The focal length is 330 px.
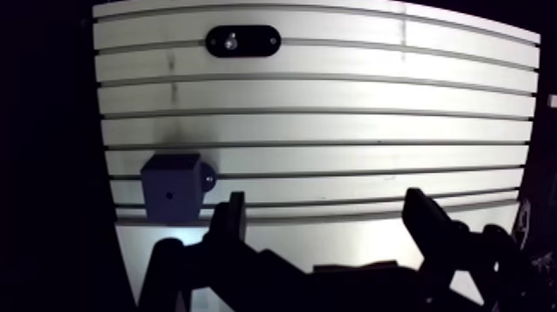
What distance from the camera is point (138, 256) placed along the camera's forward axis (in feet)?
1.691

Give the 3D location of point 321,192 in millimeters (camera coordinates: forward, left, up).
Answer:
(522, -69, -57)

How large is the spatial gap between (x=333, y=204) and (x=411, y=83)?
23.2 cm

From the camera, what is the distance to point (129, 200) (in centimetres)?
49.8

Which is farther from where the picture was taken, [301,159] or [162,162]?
[301,159]

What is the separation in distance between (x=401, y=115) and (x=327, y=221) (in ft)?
0.684

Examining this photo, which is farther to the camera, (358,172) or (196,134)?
(358,172)

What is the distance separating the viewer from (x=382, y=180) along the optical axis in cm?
52.6

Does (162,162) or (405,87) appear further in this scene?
(405,87)

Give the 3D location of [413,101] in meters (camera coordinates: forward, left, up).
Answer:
(0.490, -0.216, 0.086)

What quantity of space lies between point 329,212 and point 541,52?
54.0 centimetres

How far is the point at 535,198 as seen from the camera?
0.581 metres

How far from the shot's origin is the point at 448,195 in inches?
21.68

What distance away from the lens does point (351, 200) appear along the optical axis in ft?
1.753

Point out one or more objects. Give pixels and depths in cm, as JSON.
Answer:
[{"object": "black oval holder", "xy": [243, 41], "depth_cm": 43.2}]

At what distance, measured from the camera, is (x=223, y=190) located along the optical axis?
1.658 ft

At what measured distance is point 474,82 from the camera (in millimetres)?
488

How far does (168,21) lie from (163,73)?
0.248ft
